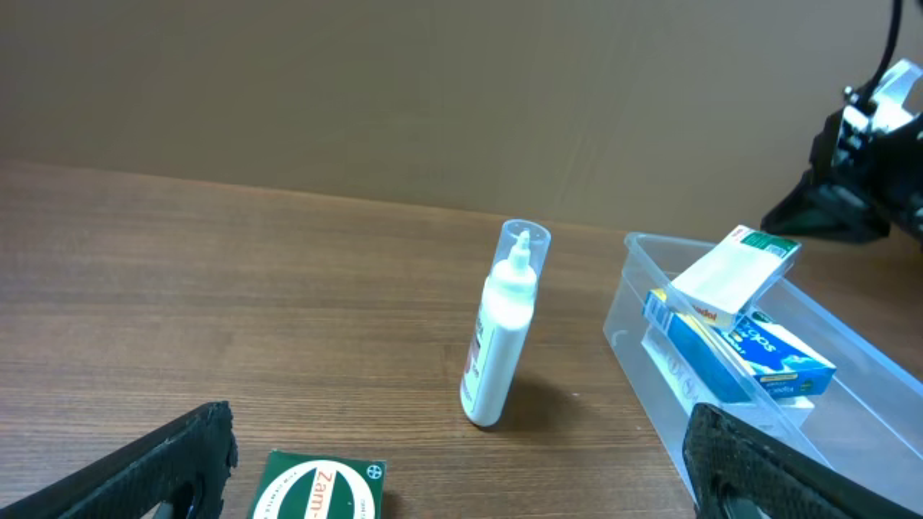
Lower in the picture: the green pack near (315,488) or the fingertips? the green pack near (315,488)
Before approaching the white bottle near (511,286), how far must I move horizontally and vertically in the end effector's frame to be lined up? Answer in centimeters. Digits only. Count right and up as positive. (2.9, -6.2)
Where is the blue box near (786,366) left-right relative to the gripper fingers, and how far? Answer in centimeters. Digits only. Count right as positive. 21.9
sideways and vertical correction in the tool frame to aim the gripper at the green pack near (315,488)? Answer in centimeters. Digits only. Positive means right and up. (-7.1, -12.8)
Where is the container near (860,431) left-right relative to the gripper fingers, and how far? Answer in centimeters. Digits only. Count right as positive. 26.2
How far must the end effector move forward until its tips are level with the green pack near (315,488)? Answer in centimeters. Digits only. 8.4
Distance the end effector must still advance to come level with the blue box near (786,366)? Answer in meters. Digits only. 0.179
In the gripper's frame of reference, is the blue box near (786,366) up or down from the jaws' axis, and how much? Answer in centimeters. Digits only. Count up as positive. -13.0
